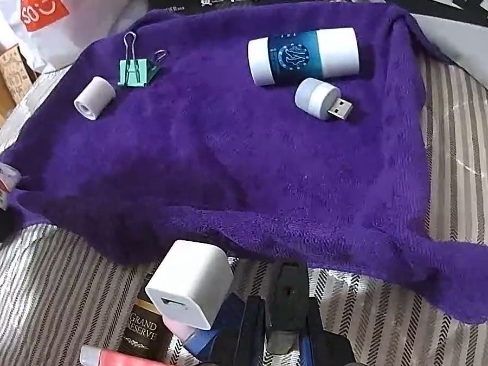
If your eyes travel down the frame, which of the pink pen near (123,363) or the white charger cube near (191,284) is the final one they meet? Answer: the pink pen
If this image were displayed mirrored, would the pink pen near (123,363) show up on the right or left half? Answer: right
